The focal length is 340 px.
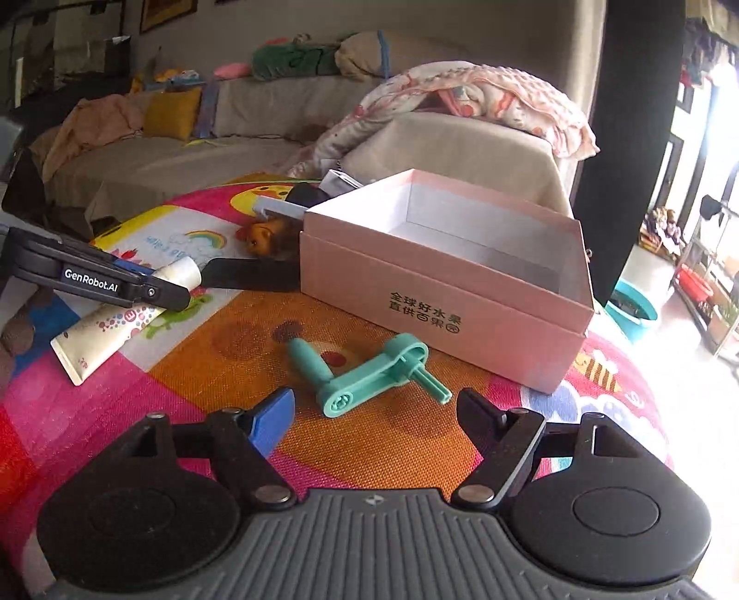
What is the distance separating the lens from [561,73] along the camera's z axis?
566mm

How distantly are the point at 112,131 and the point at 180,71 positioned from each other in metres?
0.526

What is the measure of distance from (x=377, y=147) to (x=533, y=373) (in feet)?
1.371

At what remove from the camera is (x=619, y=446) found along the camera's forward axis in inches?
2.66

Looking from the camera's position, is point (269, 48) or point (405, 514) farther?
point (269, 48)

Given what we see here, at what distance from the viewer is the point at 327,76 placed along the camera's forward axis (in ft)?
3.410

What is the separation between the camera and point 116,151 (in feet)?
3.739

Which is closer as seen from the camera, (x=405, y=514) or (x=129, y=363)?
(x=405, y=514)

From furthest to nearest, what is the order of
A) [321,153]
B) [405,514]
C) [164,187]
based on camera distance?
[164,187] > [321,153] > [405,514]

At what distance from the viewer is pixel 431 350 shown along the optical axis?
231mm

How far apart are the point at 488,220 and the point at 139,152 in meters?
1.425

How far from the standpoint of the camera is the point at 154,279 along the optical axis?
188mm

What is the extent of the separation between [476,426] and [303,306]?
0.177 m

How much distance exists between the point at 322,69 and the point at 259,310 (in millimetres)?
1170

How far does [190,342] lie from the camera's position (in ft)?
0.689

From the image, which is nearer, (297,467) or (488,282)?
(297,467)

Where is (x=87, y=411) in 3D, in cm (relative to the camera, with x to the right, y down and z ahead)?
(-17.3, 6.1, 14.8)

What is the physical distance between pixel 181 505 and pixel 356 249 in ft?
0.641

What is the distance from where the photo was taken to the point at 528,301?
0.185 meters

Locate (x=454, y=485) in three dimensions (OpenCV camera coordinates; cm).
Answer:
(4.0, 8.6, 15.2)

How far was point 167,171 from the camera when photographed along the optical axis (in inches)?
32.59

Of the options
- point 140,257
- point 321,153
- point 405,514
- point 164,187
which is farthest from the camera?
point 164,187

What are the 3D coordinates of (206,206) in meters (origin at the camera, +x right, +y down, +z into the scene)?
(-0.216, -0.135, 0.393)
